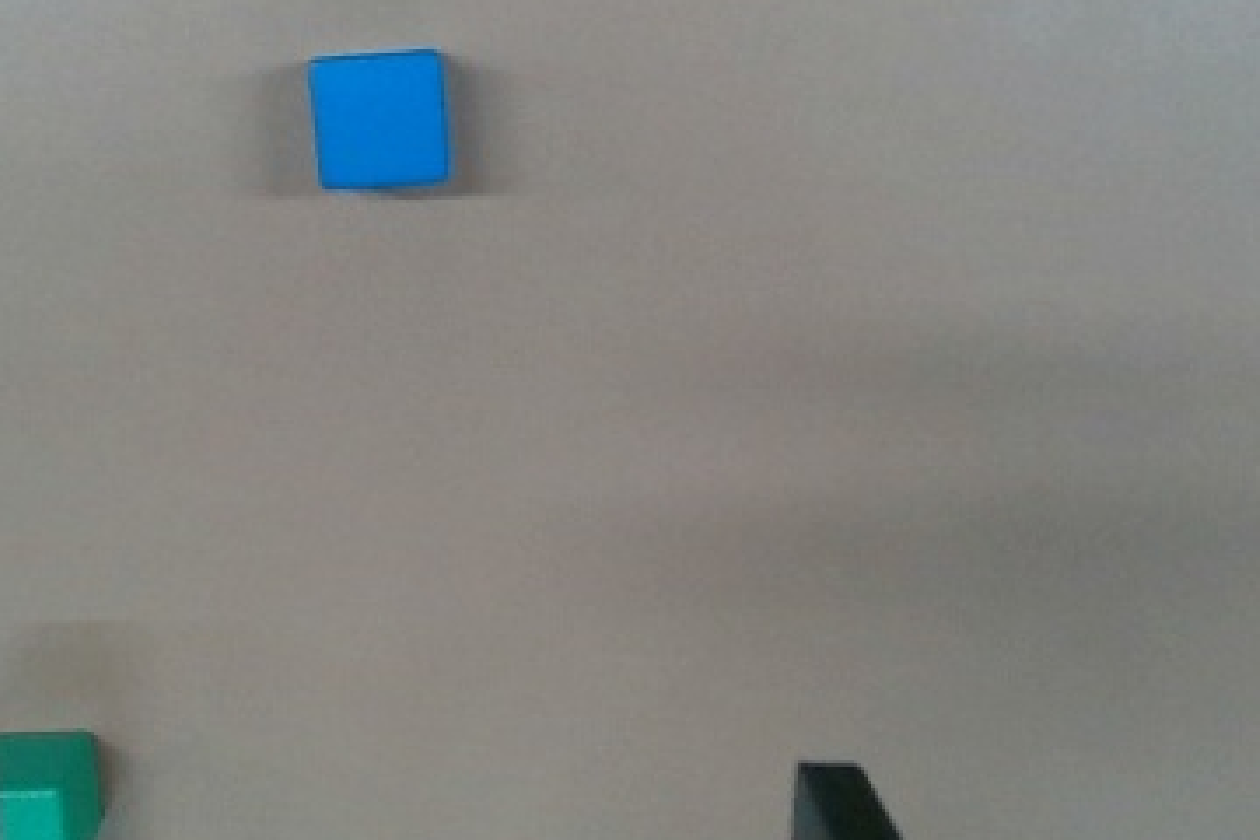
* **the blue block at pixel x=376, y=103 real width (mm):** 49
